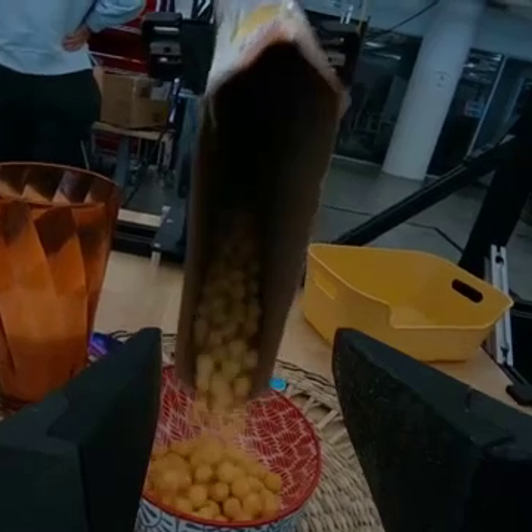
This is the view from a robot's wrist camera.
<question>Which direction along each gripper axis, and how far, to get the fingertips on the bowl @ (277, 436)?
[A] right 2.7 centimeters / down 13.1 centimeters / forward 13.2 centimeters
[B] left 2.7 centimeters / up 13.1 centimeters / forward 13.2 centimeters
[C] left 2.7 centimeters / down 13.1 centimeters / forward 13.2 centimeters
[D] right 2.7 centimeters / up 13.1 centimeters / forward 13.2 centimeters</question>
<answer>A</answer>
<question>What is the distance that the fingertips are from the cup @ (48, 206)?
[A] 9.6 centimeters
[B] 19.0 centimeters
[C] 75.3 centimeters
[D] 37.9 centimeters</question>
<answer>B</answer>
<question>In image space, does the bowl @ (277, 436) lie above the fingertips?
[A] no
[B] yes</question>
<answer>A</answer>
